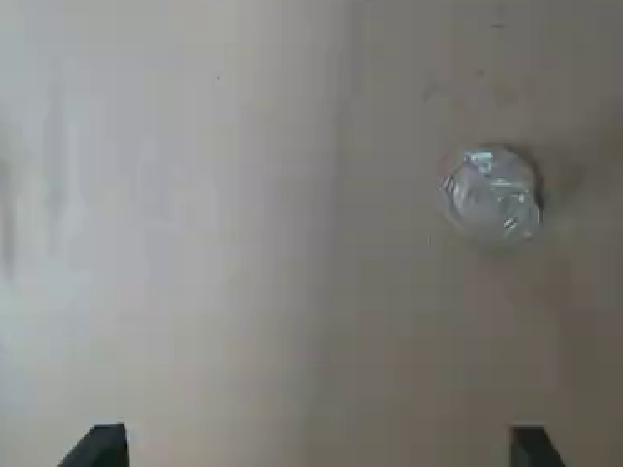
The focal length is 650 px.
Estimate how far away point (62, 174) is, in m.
0.616
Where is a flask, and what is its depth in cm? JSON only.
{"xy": [491, 192], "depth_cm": 59.9}
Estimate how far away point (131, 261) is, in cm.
62.4
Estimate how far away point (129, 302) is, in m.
0.630
